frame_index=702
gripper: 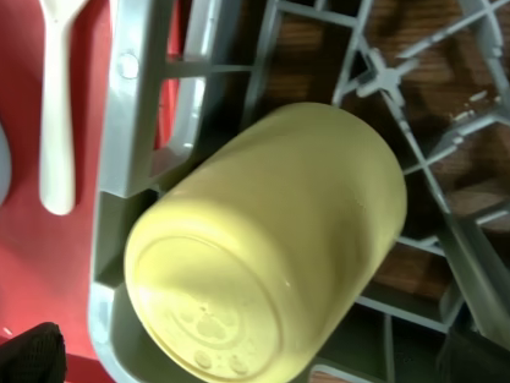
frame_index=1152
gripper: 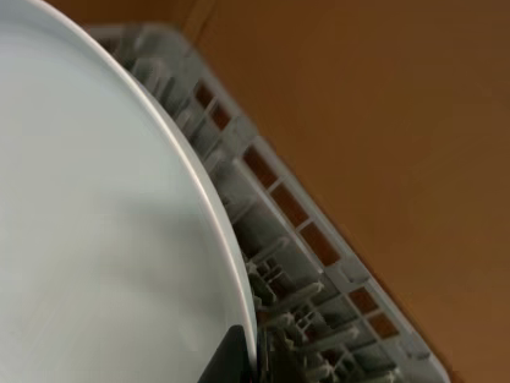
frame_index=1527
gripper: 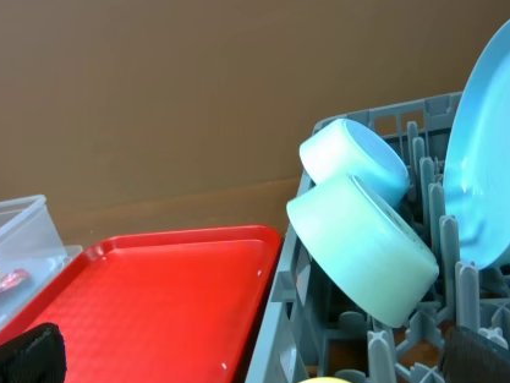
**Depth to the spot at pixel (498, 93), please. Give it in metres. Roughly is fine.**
I'd say 0.34 metres.

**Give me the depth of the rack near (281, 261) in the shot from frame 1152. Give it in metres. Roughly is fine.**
Roughly 0.44 metres from the viewpoint.

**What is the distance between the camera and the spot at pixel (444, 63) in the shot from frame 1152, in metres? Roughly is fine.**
It's 0.39 metres away.

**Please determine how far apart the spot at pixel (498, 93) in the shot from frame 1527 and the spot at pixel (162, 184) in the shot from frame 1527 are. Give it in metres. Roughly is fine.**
It comes to 0.52 metres.

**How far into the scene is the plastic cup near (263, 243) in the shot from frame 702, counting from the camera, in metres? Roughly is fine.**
It's roughly 0.09 metres from the lens.

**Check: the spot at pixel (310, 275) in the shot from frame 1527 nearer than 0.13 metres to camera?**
no

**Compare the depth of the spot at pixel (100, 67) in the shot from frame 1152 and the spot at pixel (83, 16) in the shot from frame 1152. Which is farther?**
The spot at pixel (83, 16) in the shot from frame 1152 sits farther back.

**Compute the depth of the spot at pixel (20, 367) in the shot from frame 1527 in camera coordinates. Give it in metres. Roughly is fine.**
0.08 metres or so.

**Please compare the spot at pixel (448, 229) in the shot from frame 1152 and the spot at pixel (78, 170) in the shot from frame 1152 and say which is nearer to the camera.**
The spot at pixel (78, 170) in the shot from frame 1152, I think.

